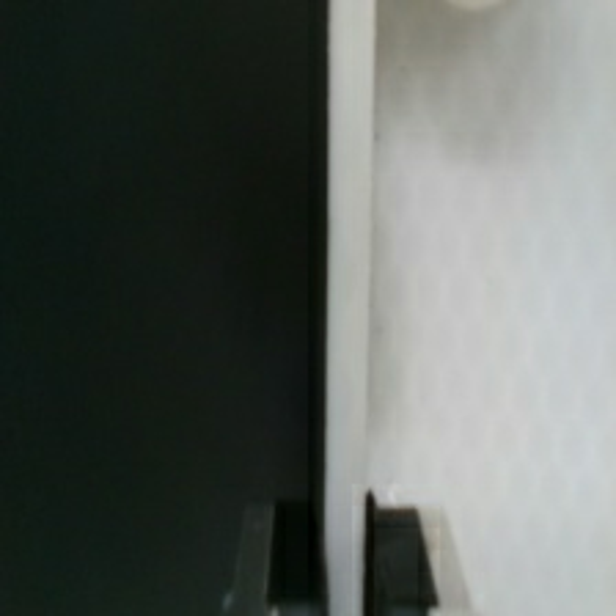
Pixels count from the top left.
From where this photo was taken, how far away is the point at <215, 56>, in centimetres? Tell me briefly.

In this image, the depth of the point at <215, 56> is roughly 10 centimetres.

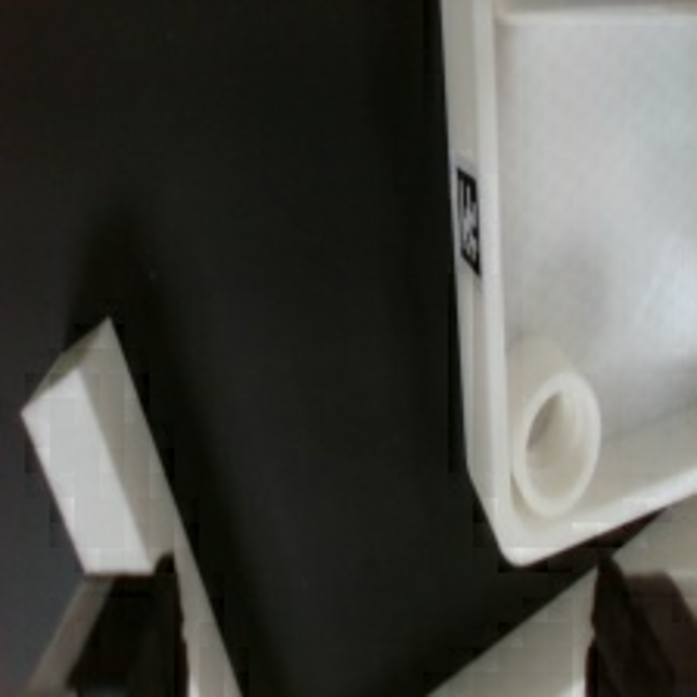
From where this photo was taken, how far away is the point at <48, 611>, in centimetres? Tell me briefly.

In this image, the depth of the point at <48, 611> is roughly 20 centimetres.

